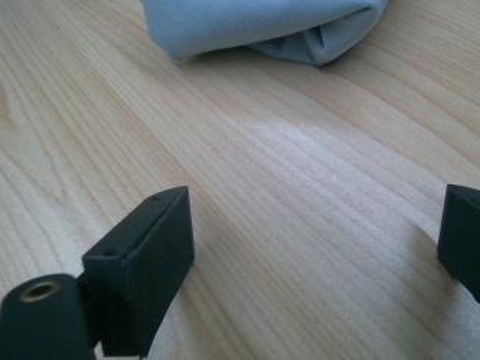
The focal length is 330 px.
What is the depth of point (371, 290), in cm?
9.5
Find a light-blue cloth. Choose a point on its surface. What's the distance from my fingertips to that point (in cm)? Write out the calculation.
Where the fingertips would meet: at (311, 198), depth ≈ 11.2 cm
Light-blue cloth: at (309, 18), depth ≈ 11.3 cm
Ahead = object depth - fingertip depth = 11.3 - 11.2 = 0.1 cm
Right of the fingertips ≈ -0.1 cm
Down from the fingertips ≈ -6.2 cm
Straight-line distance = sqrt(ahead^2 + right^2 + down^2) = sqrt(0.1^2 + (-0.1)^2 + (-6.2)^2) = 6.2 cm
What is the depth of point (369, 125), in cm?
12.4
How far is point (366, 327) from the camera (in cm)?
9.0
